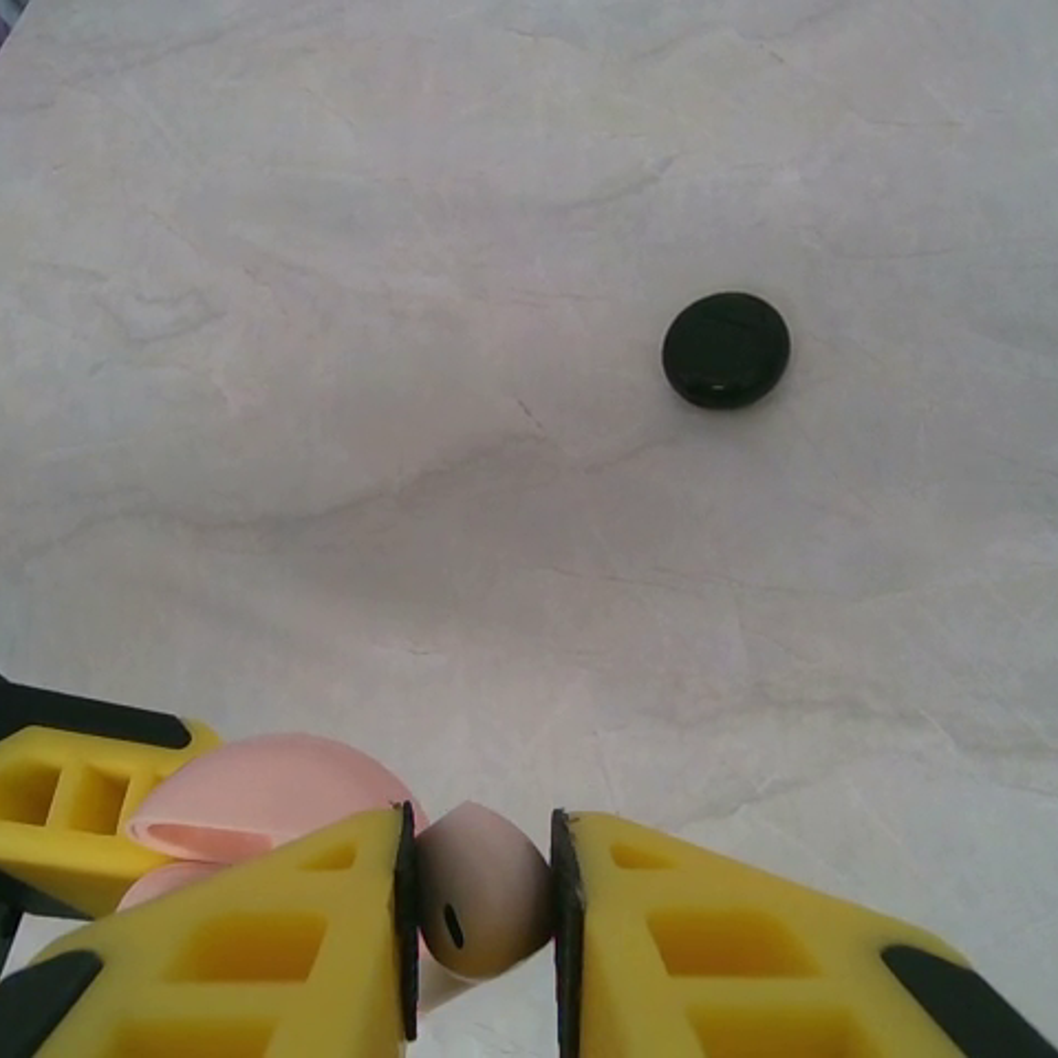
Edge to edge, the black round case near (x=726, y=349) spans 0.049 m.
